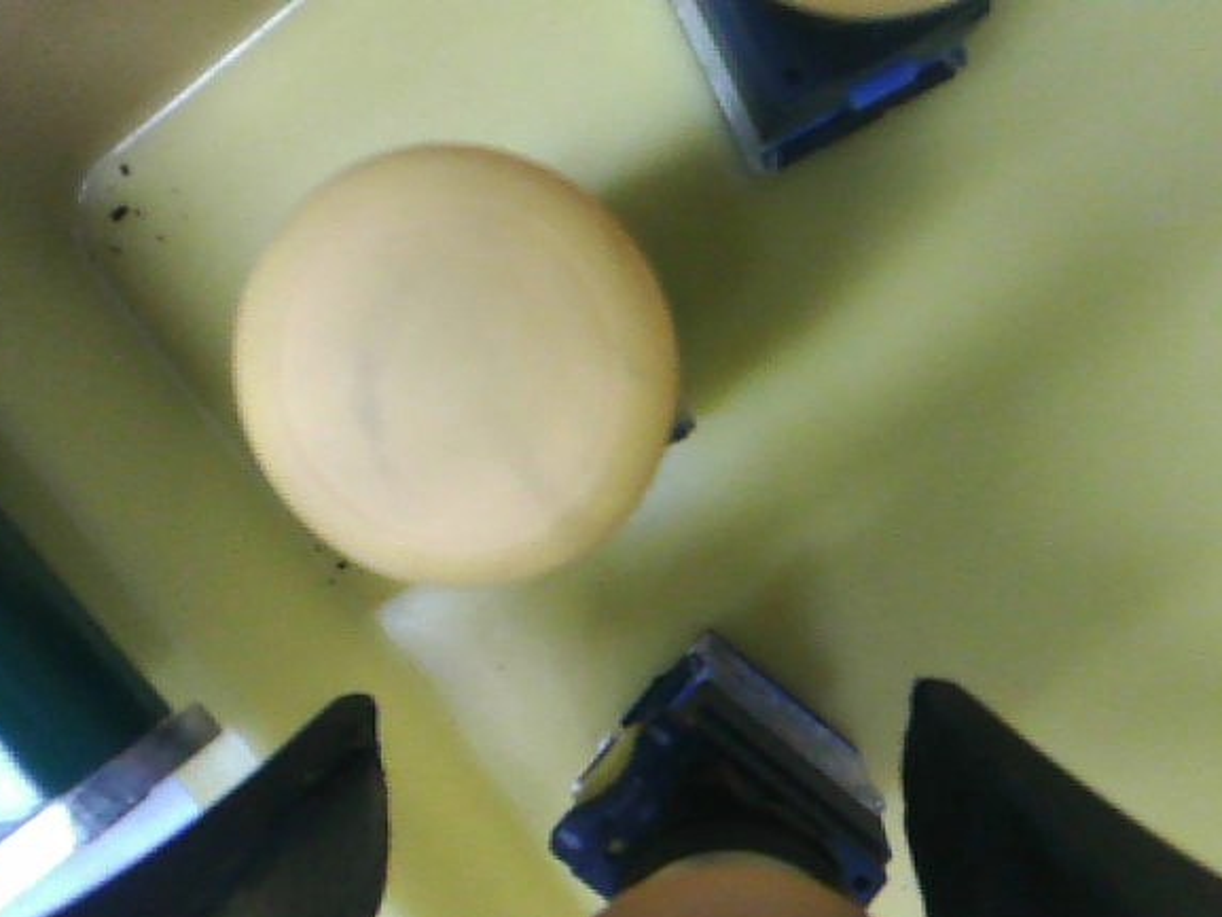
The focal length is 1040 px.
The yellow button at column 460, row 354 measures 38 millimeters across.
